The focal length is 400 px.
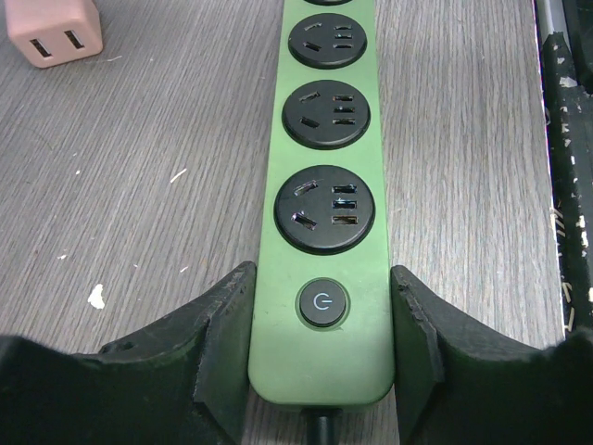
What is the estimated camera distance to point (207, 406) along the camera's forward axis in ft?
0.289

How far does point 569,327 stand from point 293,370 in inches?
4.49

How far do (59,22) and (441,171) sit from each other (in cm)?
21.2

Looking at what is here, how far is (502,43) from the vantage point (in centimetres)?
21.8

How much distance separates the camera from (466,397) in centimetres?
6.3

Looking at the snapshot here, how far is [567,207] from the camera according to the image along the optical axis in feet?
0.564

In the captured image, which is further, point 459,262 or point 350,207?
point 459,262

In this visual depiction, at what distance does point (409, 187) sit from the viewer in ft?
0.600

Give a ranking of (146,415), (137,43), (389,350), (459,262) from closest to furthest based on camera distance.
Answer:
(146,415), (389,350), (459,262), (137,43)

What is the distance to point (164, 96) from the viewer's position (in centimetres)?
22.2

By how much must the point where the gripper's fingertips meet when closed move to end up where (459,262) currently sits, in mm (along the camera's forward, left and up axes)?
(16, -59, 2)

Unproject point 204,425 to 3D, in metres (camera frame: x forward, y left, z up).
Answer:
(0.088, 0.020, -0.044)

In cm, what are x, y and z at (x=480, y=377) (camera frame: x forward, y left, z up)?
(5.7, -2.7, -2.3)

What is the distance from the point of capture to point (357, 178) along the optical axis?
0.483 ft

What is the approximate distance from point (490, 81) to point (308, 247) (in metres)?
0.148

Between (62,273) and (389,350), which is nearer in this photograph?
(389,350)

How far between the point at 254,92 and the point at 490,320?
0.161m

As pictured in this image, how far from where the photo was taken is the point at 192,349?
8.0 cm

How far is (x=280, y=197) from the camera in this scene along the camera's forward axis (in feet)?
0.480

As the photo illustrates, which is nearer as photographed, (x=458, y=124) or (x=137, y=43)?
(x=458, y=124)

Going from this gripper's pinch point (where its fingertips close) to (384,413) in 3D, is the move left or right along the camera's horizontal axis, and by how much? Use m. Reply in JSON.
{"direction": "right", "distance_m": 0.023}

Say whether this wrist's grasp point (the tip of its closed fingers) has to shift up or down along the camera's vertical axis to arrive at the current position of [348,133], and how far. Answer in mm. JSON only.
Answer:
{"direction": "up", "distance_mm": 54}

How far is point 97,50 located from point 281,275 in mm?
189

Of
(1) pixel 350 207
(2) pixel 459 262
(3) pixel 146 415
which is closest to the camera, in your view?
(3) pixel 146 415

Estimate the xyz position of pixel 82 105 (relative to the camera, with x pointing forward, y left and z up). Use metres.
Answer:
(0.225, 0.115, 0.063)

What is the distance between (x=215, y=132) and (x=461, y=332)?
0.163 meters

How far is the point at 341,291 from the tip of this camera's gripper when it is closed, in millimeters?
21
